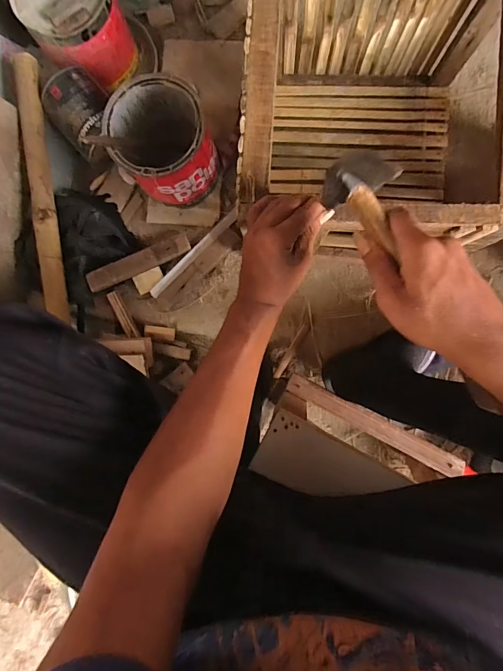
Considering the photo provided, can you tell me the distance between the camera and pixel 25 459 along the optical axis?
30.4 centimetres

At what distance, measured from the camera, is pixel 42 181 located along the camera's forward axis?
2.016ft

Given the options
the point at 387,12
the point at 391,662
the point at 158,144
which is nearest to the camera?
the point at 391,662

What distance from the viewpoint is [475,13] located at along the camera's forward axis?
475 mm

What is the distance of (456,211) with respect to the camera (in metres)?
0.40

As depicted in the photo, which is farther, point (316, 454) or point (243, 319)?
point (316, 454)

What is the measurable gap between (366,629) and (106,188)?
724mm

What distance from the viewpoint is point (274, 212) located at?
37.3 centimetres

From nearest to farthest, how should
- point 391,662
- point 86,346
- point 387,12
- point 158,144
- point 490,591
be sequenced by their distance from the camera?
point 391,662, point 86,346, point 490,591, point 387,12, point 158,144

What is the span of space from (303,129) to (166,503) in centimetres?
61.3

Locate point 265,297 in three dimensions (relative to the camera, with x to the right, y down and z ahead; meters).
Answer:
(0.014, -0.041, 0.384)

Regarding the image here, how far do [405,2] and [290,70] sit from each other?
199mm

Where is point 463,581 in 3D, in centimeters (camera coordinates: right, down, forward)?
(19.4, 22.4, 37.2)

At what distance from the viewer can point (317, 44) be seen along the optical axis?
55.4 centimetres

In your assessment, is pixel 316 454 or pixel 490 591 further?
pixel 316 454

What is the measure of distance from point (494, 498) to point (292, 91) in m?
0.65

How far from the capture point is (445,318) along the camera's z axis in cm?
27.4

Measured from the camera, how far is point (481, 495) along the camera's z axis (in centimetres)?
38.7

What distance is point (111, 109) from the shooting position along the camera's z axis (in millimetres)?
530

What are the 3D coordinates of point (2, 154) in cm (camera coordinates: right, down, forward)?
(-41.2, -30.0, 59.5)

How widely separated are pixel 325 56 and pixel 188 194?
31.3 centimetres

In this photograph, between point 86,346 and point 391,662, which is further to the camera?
point 86,346

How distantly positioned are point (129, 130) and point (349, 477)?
0.60 m
